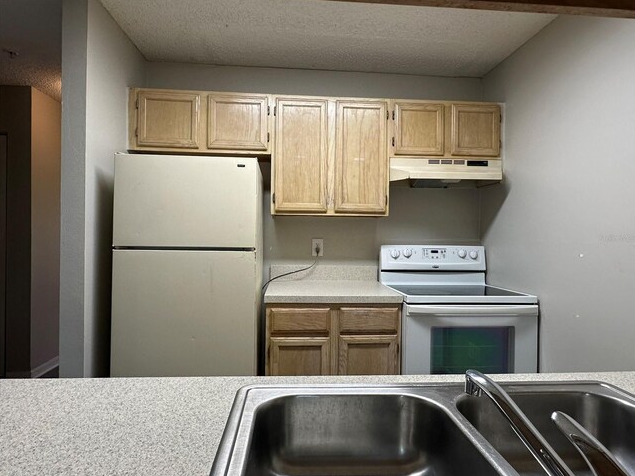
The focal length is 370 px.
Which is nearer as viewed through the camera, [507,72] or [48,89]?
[507,72]

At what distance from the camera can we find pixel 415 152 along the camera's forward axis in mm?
2441

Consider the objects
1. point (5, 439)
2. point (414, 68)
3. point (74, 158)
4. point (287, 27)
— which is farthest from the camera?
point (414, 68)

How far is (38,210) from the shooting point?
10.2 feet

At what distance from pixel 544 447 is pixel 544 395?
12.9 inches

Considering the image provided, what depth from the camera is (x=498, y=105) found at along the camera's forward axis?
248 centimetres

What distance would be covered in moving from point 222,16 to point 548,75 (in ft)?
5.96

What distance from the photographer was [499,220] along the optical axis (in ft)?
8.29

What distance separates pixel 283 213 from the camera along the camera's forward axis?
2400 mm

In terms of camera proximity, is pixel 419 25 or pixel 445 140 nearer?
pixel 419 25

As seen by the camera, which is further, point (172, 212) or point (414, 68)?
point (414, 68)

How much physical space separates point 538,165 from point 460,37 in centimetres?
89

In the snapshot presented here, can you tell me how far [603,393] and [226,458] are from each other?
0.79 metres

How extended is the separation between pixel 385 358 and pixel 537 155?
1.45 metres

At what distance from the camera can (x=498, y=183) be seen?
8.27 feet

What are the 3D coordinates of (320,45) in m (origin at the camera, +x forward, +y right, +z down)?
(2.34, 0.02, -1.22)

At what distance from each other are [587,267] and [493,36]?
1.43 metres

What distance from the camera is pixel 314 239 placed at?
2.72 m

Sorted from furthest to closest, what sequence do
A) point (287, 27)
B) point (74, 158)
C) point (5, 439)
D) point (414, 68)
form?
point (414, 68), point (287, 27), point (74, 158), point (5, 439)

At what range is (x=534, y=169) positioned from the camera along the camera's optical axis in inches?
83.7

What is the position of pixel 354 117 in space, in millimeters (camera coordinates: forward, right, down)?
(2403, 241, -786)

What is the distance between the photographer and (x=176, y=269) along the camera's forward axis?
6.30 ft

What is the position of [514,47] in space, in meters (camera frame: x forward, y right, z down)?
(2.30, 1.23, -1.19)
